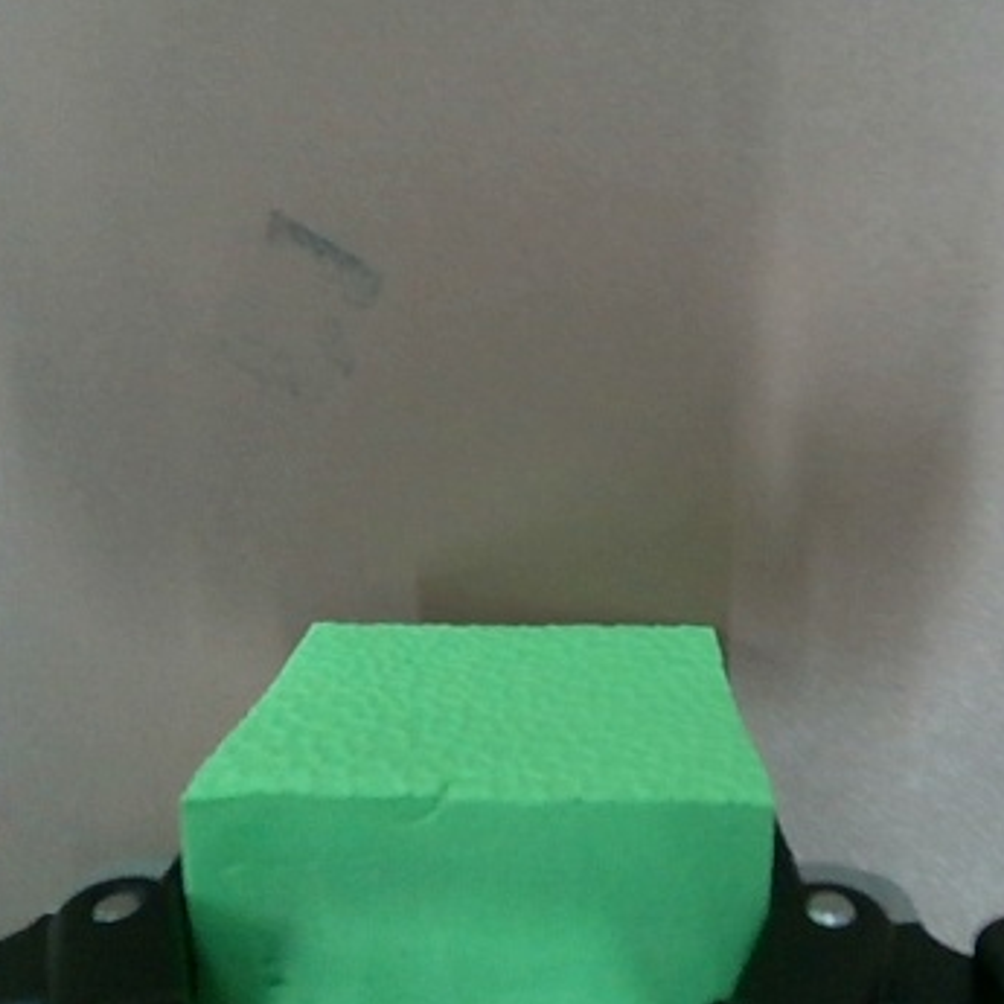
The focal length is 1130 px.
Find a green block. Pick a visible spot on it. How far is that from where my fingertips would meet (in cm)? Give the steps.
Where the fingertips would meet: at (502, 843), depth ≈ 16.4 cm
Green block: at (478, 848), depth ≈ 11.1 cm
Ahead = object depth − fingertip depth = 11.1 − 16.4 = -5.3 cm
Right of the fingertips ≈ 0.1 cm
Down from the fingertips ≈ -2.0 cm
Distance = √(ahead² + right² + down²) = √((-5.3)² + 0.1² + (-2.0)²) = 5.7 cm
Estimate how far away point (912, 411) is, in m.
0.16
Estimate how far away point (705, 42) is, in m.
0.15
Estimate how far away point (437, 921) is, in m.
0.11
